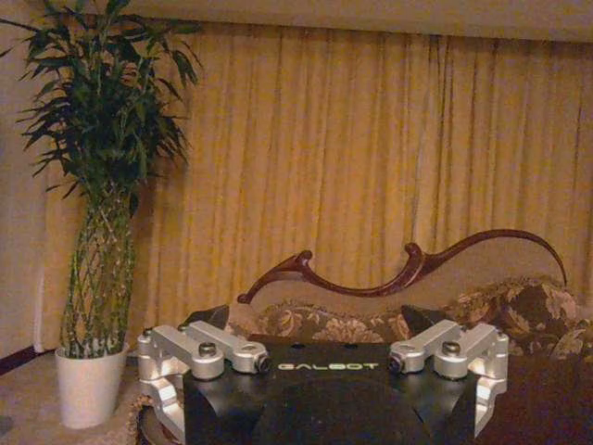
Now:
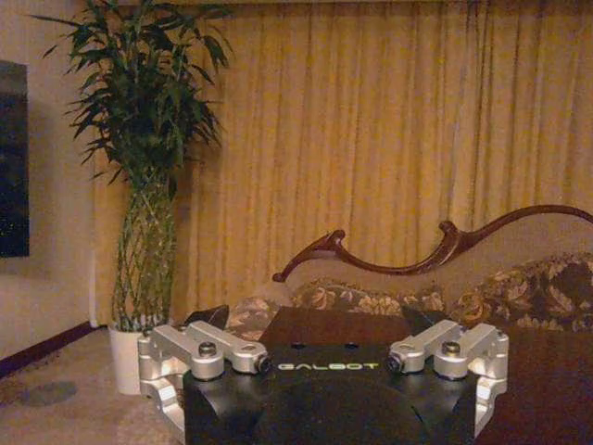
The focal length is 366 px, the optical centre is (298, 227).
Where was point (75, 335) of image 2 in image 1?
[16, 362]
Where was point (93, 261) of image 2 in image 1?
[41, 280]
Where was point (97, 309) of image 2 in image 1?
[43, 332]
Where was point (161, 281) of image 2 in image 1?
[118, 302]
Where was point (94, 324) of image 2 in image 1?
[38, 350]
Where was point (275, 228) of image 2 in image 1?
[241, 247]
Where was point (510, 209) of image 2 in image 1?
[470, 232]
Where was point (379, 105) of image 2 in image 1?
[346, 128]
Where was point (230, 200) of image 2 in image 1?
[194, 218]
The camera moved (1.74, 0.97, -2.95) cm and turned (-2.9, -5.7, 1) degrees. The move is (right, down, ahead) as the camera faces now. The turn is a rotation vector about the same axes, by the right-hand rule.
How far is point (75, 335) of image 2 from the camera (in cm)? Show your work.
In image 1: (16, 362)
Lens distortion: small
Corrected for the turn = (16, 362) rotated by (2.9, 5.7, -1) degrees = (76, 337)
Disparity in y = 337 - 335 = 2 px, too small to triangulate
Depth by eye ≈ 252.9 cm
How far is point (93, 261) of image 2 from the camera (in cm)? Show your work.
In image 1: (41, 280)
Lens distortion: small
Corrected for the turn = (41, 280) rotated by (2.9, 5.7, -1) degrees = (94, 262)
Disparity in x = 94 - 93 = 1 px, too small to triangulate
Depth by eye ≈ 266.6 cm
